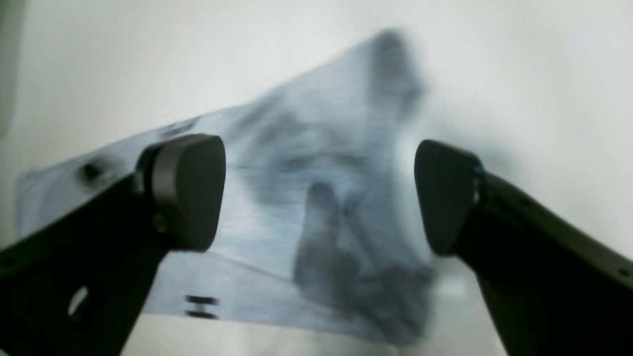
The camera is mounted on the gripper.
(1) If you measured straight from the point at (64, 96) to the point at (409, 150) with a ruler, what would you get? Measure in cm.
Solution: ~41.3 cm
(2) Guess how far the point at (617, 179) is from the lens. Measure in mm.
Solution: About 163 mm from the camera.
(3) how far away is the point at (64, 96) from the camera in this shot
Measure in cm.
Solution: Around 33.3 cm.
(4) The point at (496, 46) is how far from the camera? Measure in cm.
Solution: The point at (496, 46) sits about 18.3 cm away.
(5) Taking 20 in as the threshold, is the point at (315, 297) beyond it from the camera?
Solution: No.
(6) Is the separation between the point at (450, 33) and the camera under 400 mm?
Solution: Yes.
